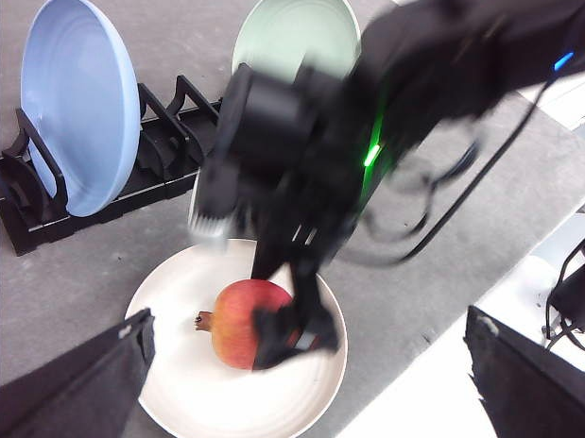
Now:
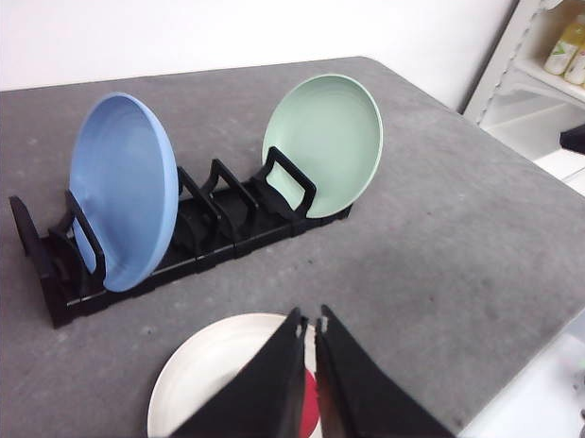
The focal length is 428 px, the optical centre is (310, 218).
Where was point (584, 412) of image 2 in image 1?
[544, 329]
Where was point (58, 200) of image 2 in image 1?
[9, 121]
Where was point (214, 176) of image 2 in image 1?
[180, 95]
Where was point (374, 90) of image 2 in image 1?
[352, 5]
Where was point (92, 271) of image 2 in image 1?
[53, 195]
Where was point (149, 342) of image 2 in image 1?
[120, 267]
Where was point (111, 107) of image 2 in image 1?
[59, 10]
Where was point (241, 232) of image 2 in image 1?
[211, 156]
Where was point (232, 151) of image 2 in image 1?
[199, 70]
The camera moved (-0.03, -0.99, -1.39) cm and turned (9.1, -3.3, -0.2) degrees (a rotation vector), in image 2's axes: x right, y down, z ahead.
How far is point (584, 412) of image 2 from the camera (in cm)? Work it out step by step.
In image 1: (544, 329)
Lens distortion: small
Without the rotation = (544, 329) rotated by (-9.1, 3.3, 0.2) degrees = (592, 412)
Parallax in x = 592 - 584 = 8 px, too small to triangulate
Depth by eye ≈ 49.2 cm
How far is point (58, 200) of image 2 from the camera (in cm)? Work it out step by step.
In image 1: (9, 121)
Lens distortion: small
Without the rotation = (9, 121) rotated by (-9.1, 3.3, 0.2) degrees = (51, 192)
Parallax in y = 192 - 200 = -8 px, too small to triangulate
Depth by eye ≈ 55.1 cm
